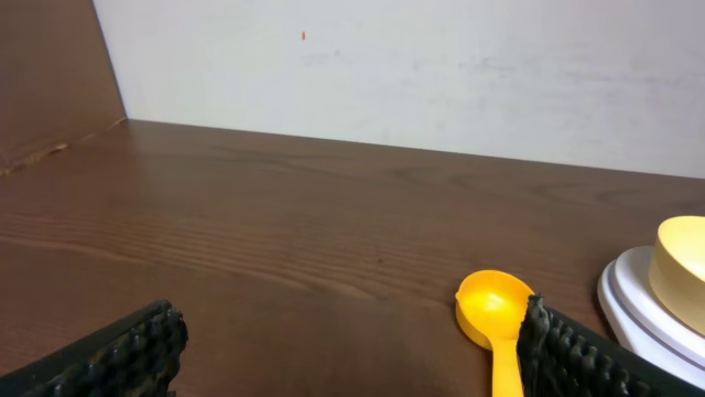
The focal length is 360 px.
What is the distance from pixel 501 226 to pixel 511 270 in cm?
7.5

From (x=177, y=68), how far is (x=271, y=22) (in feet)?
0.628

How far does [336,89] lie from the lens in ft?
1.919

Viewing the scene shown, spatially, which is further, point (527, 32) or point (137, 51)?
point (137, 51)

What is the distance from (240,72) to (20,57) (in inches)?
11.49

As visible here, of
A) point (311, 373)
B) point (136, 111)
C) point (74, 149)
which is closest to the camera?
point (311, 373)

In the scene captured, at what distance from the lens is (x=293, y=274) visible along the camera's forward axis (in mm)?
339

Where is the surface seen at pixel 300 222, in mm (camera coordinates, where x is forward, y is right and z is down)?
(408, -62, 27)

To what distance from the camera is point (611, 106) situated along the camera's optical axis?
1.759 ft

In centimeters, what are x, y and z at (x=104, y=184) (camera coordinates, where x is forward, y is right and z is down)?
(46.2, -32.7, -1.8)

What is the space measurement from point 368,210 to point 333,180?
84 millimetres

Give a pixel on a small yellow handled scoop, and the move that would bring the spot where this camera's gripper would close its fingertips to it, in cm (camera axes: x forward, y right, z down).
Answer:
[492, 311], offset (21.4, 12.1, 6.4)

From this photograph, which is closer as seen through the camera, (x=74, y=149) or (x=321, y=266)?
(x=321, y=266)

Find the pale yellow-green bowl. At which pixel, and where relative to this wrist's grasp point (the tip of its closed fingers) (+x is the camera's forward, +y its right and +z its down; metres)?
(683,254), offset (0.160, 0.238, 0.006)

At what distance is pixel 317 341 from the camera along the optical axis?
278mm

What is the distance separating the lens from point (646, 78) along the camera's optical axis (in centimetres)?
51.1

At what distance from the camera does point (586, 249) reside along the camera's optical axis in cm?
38.4

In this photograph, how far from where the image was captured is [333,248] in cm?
37.2

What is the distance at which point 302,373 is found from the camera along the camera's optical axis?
0.255m
